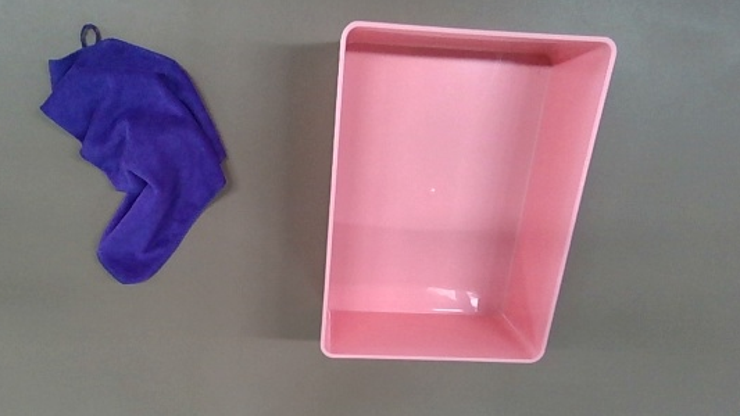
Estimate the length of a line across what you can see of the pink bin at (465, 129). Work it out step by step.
Physical span ≈ 24.7 cm
Opposite edges: (332, 188), (577, 204)
Span in pixels = √((577 - 332)² + (204 - 188)²) = 246 px
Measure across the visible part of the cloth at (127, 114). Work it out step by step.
Physical span ≈ 22.2 cm
Opposite edges: (100, 42), (177, 246)
Span in pixels = √((177 - 100)² + (246 - 42)²) = 218 px
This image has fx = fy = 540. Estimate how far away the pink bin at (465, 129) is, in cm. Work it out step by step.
Depth = focal length · physical span / span in pixels = 540 · 24.7 / 246 = 54.2 cm
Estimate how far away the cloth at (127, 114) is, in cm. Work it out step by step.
Depth = focal length · physical span / span in pixels = 540 · 22.2 / 218 = 55.0 cm
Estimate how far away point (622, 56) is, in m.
0.554
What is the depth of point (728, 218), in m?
0.623
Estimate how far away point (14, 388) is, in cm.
68.1
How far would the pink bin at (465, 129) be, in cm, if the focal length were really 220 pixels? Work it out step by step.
Depth = focal length · physical span / span in pixels = 220 · 24.7 / 246 = 22.1 cm
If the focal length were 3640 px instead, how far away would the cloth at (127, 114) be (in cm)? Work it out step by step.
Depth = focal length · physical span / span in pixels = 3640 · 22.2 / 218 = 370.7 cm
